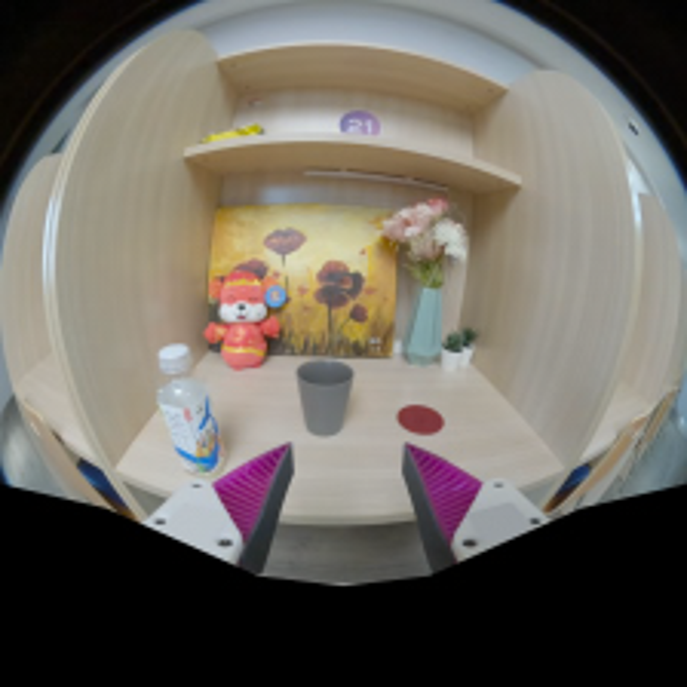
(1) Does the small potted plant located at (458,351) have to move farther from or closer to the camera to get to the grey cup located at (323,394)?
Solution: closer
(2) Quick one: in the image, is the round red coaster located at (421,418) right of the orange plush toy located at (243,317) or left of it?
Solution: right
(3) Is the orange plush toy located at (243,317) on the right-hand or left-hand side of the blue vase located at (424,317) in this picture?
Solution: left
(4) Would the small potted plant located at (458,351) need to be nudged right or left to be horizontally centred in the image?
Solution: left
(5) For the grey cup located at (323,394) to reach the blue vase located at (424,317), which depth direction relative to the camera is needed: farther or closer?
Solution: farther
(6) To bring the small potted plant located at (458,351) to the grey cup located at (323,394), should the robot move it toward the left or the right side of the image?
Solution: left
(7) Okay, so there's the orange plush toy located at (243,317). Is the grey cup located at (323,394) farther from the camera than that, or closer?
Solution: closer
